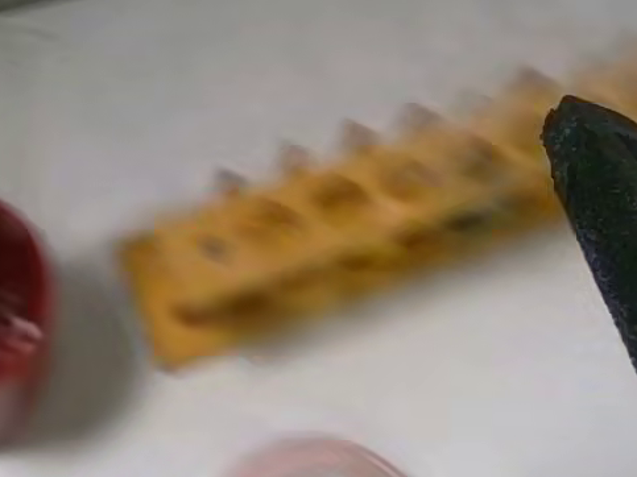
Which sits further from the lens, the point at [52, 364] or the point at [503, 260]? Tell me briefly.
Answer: The point at [503, 260], by depth.
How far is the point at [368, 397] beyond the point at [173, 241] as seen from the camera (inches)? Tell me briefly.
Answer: The point at [368, 397] is farther by 3.3 inches.
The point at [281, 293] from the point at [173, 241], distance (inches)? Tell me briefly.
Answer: About 3.7 inches.
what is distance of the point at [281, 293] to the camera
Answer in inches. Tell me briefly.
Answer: Depth: 15.7 inches.
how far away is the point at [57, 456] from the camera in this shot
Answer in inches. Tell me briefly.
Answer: Around 14.0 inches.
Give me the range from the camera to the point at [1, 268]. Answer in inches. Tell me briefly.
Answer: The depth is 12.8 inches.
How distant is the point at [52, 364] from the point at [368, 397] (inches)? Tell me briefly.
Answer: approx 5.6 inches
